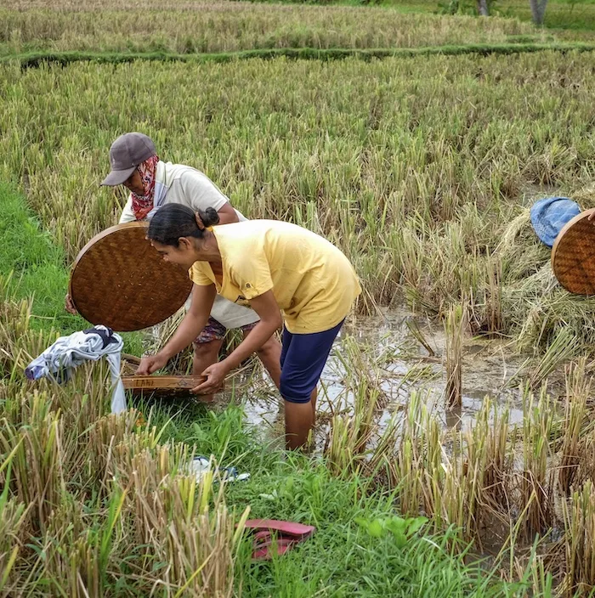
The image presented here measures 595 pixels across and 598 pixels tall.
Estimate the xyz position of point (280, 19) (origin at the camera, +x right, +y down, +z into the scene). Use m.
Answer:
(-0.35, -5.96, 16.62)

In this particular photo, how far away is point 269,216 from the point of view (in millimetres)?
5859

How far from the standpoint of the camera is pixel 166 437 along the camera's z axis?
3.12 metres

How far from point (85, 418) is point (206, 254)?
28.6 inches

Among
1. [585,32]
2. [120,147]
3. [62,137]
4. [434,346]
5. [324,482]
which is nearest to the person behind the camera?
[324,482]

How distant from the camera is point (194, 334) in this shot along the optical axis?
3262 millimetres

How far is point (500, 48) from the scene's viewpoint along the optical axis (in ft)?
48.3

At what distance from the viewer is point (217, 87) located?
10156 millimetres

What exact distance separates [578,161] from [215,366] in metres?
5.72

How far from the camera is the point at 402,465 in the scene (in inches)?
111

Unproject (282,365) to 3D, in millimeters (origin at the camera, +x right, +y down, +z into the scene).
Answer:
(-63, 281, 3279)

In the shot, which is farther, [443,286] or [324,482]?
[443,286]

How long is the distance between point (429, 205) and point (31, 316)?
3478mm

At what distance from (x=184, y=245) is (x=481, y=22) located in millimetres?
17396

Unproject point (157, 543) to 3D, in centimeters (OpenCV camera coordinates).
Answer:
(-37, 64, 204)

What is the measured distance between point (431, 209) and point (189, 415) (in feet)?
11.3

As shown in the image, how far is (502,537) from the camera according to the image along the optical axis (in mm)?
2787

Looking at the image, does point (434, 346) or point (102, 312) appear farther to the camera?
point (434, 346)

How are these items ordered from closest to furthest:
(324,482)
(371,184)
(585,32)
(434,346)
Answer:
1. (324,482)
2. (434,346)
3. (371,184)
4. (585,32)

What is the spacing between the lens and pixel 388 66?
12.1 meters

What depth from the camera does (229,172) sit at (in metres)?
6.31

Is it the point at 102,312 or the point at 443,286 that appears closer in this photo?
the point at 102,312

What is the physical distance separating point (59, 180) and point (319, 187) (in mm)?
2051
